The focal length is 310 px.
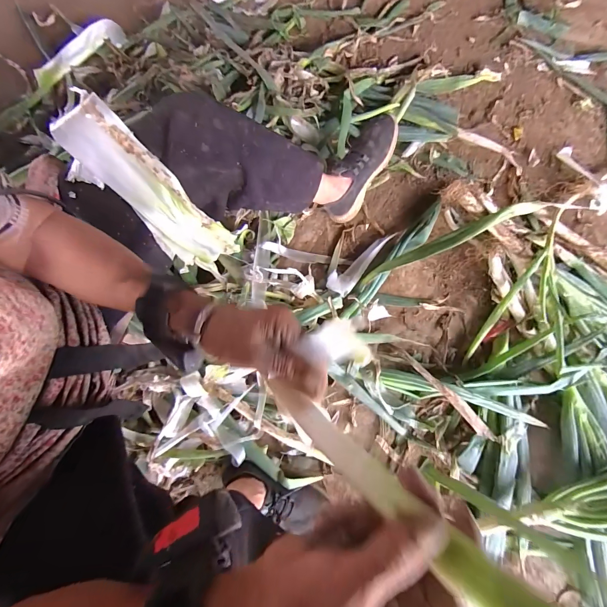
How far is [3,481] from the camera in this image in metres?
0.290

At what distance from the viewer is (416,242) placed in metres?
0.750

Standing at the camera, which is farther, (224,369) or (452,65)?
(452,65)

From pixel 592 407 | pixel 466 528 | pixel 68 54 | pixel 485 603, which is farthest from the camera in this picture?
pixel 68 54

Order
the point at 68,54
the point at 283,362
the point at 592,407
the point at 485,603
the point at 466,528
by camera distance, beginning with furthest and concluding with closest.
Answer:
the point at 68,54, the point at 592,407, the point at 283,362, the point at 466,528, the point at 485,603

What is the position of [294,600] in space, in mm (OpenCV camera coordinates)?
(-5, 151, 156)

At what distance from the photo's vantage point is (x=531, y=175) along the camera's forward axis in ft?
2.643

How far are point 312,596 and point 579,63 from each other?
136.1 centimetres

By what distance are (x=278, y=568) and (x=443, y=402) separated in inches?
23.56

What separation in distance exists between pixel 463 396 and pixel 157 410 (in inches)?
25.19

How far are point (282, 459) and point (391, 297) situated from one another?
0.439 meters

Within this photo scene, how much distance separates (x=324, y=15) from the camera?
2.939 ft

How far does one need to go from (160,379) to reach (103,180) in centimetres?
41.3

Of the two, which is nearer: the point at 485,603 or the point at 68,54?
the point at 485,603

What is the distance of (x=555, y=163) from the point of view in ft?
2.652

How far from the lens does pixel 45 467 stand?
30.7 cm

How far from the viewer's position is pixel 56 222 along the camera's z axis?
28.8 centimetres

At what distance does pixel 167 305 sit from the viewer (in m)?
0.266

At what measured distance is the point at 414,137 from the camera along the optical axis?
81.2cm

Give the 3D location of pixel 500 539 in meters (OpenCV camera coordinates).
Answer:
(0.397, 0.475, 0.615)

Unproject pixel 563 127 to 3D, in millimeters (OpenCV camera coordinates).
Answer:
(714, -482, 838)

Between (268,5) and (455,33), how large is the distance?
0.555m

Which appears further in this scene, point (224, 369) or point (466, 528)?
point (224, 369)
